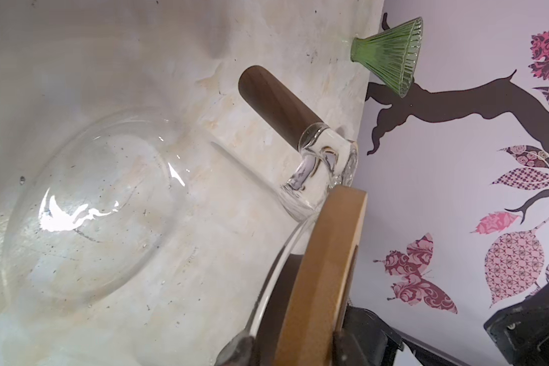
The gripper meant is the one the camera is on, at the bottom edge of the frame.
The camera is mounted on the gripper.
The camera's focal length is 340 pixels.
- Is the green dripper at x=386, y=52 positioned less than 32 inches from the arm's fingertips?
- Yep
